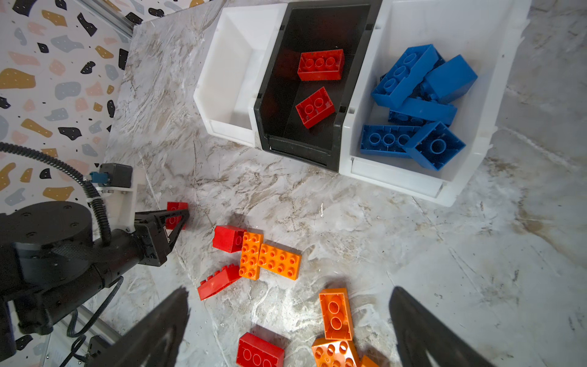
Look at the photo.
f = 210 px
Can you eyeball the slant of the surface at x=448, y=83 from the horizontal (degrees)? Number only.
3
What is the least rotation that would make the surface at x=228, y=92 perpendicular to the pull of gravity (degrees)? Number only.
89
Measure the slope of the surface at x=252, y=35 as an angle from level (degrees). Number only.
90
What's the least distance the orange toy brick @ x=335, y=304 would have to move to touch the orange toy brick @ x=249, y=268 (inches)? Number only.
4.0
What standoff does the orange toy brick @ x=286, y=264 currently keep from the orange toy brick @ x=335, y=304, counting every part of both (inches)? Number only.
1.5
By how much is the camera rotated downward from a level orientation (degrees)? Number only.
66
